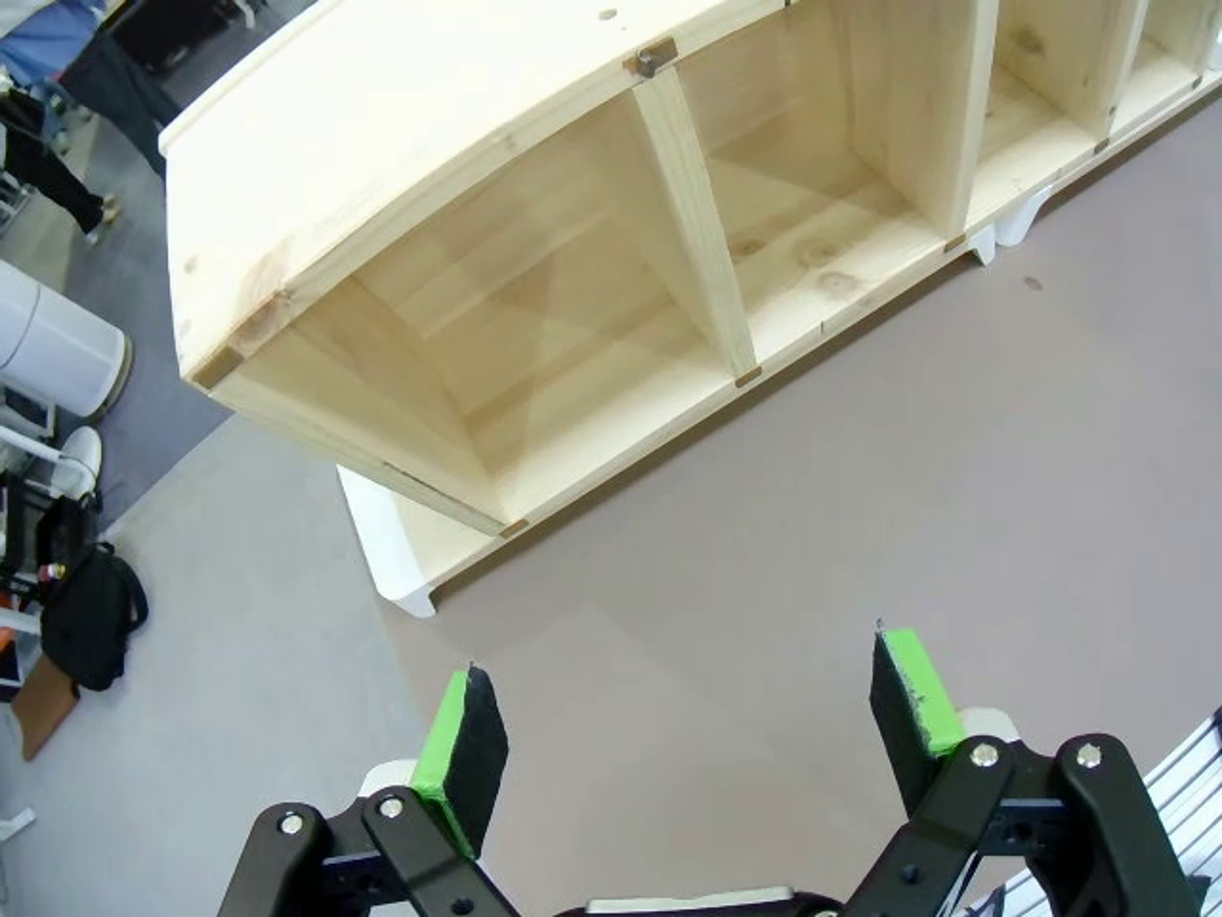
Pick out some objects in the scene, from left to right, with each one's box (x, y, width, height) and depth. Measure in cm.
- white trash bin: [0, 262, 130, 154], 169.6 cm
- brown cardboard box: [11, 657, 67, 103], 184.3 cm
- black backpack: [42, 543, 107, 149], 173.0 cm
- wooden cubby shelf: [162, 0, 1060, 598], 50.2 cm

